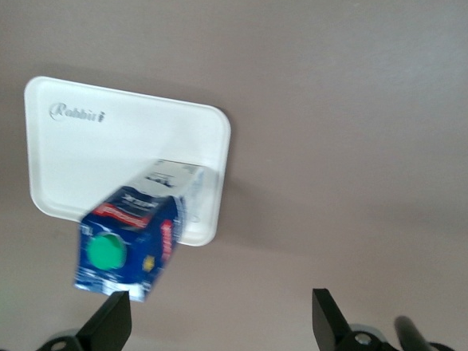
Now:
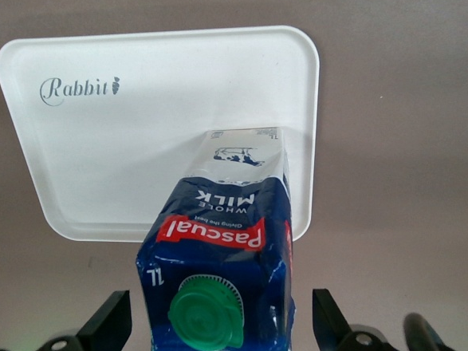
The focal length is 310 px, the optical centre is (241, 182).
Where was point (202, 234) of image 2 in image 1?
[117, 215]
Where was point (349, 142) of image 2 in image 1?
[246, 185]
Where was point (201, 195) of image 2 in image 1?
[125, 197]
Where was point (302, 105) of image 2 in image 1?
[218, 155]
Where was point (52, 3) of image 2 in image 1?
[72, 59]
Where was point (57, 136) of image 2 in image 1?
[54, 140]
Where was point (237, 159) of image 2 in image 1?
[159, 181]
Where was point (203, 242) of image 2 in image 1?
[116, 219]
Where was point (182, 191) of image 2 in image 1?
[117, 193]
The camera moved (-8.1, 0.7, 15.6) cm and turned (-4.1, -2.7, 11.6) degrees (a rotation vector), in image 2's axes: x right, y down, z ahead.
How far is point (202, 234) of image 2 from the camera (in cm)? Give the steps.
Same point in image 1: (117, 215)
Lens distortion: small
Corrected for the turn = (117, 215) rotated by (4.1, 2.7, -11.6) degrees = (141, 215)
Disparity in x = 141 − 202 = -61 px
Pixels from centre = 141 − 241 = -100 px
Depth = (focal length × move right − pixels from centre × move ahead) ÷ disparity = (310 × (-8.1) − (-100) × 15.6) ÷ (-61) = (-2511 − (-1560)) ÷ (-61) = -951 ÷ (-61) = 15.6 cm
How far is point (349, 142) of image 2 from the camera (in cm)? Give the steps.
Same point in image 1: (246, 185)
Lens distortion: small
Corrected for the turn = (246, 185) rotated by (4.1, 2.7, -11.6) degrees = (259, 160)
Disparity in x = 259 − 349 = -90 px
Pixels from centre = 259 − 241 = 18 px
Depth = (focal length × move right − pixels from centre × move ahead) ÷ disparity = (310 × (-8.1) − 18 × 15.6) ÷ (-90) = (-2511 − 280.8) ÷ (-90) = -2791.8 ÷ (-90) = 31.0 cm
